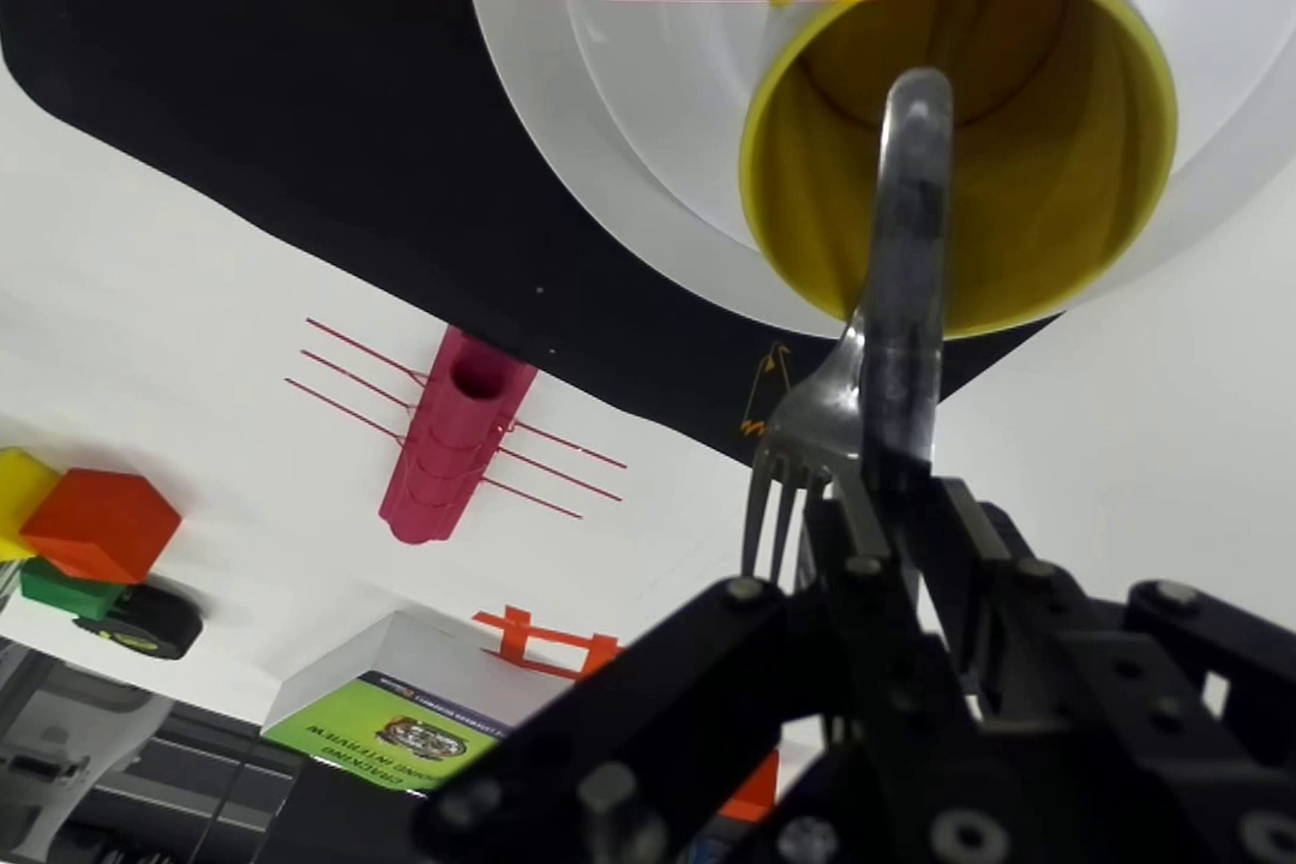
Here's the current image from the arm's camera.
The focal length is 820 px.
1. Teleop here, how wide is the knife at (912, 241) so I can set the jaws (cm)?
1.5 centimetres
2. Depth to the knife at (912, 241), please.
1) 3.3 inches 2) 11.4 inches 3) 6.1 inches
3
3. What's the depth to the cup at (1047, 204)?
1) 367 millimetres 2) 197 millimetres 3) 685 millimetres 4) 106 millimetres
2
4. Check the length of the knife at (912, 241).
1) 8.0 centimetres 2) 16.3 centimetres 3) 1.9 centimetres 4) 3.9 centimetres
1
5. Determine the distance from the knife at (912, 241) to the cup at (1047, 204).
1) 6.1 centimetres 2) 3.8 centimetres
1
